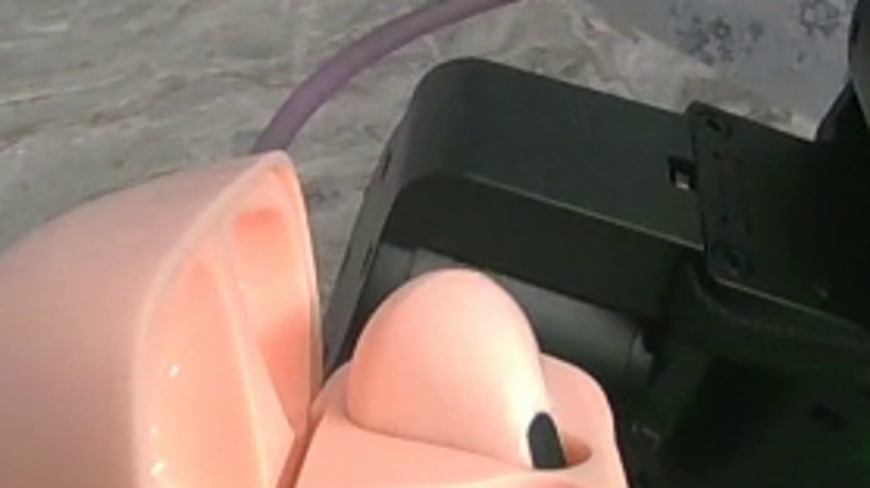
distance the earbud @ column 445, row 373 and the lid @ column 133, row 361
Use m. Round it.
Close to 0.02 meters.
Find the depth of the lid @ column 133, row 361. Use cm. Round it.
Estimated at 6 centimeters.
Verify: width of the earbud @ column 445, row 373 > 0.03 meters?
no
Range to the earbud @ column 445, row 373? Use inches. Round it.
3 inches or so.
